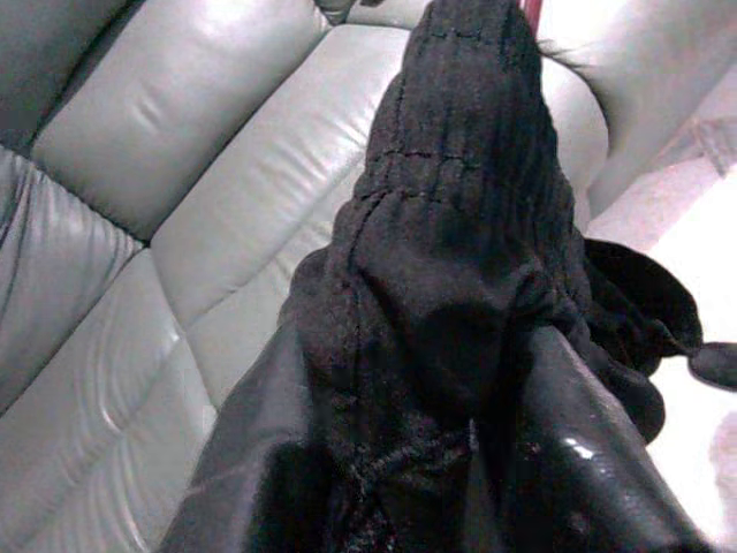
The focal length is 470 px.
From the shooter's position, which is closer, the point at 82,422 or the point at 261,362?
the point at 261,362

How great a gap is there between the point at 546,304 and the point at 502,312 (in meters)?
0.015

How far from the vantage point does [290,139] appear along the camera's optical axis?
2.100 feet

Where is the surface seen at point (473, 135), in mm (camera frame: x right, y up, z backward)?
(18, 24, -80)

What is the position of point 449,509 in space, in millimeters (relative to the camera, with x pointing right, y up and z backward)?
(11, -34, -67)

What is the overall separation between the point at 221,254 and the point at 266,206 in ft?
0.290

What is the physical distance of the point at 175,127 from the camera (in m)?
0.725

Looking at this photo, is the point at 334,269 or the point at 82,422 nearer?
the point at 334,269

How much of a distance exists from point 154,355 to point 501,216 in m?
0.618

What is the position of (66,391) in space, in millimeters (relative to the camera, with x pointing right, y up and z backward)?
(-436, -165, -665)

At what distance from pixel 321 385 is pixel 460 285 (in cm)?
2.4

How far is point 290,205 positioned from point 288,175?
4.8 cm

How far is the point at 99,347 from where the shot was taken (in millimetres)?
675

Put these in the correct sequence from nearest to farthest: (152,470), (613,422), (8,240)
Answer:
1. (613,422)
2. (152,470)
3. (8,240)

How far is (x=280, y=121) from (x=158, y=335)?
346 mm

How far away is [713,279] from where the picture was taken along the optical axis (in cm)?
67.1

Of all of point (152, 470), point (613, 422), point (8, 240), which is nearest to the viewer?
point (613, 422)

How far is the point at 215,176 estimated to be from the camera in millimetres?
717

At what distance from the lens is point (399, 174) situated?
0.078 m

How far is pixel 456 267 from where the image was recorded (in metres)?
0.070

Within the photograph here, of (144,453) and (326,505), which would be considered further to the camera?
(144,453)

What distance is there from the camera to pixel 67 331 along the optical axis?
2.412 ft

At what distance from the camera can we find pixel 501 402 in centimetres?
6.9
